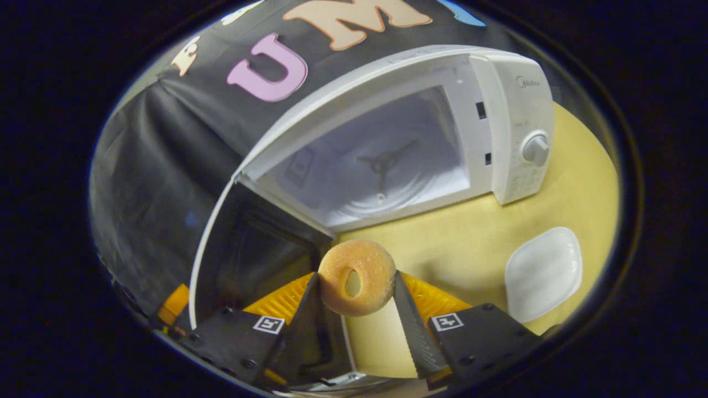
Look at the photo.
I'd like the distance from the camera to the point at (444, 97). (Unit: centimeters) 12.6 centimeters
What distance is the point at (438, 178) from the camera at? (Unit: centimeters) 26.1 centimeters
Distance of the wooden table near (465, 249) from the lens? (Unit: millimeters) 218 millimeters
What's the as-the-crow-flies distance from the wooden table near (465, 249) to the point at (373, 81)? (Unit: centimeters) 26.4 centimeters
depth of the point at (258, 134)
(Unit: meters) 0.537 meters
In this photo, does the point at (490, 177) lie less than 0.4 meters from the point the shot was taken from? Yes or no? yes
